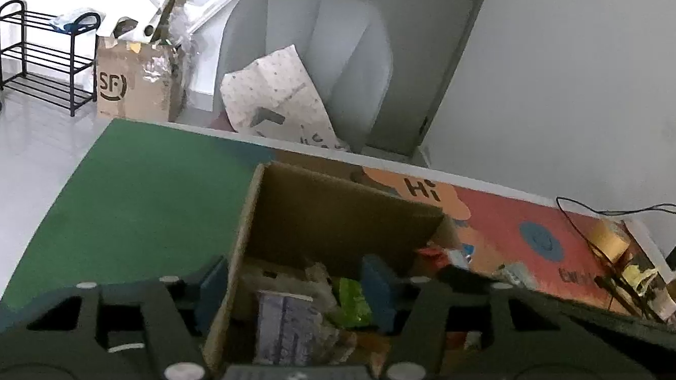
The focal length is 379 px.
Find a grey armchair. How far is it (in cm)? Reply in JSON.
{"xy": [316, 47], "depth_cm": 103.1}
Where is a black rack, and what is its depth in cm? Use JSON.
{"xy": [46, 56], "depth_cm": 175.3}
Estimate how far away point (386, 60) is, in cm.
97.8
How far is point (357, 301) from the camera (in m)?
0.291
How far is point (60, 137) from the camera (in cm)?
151.9
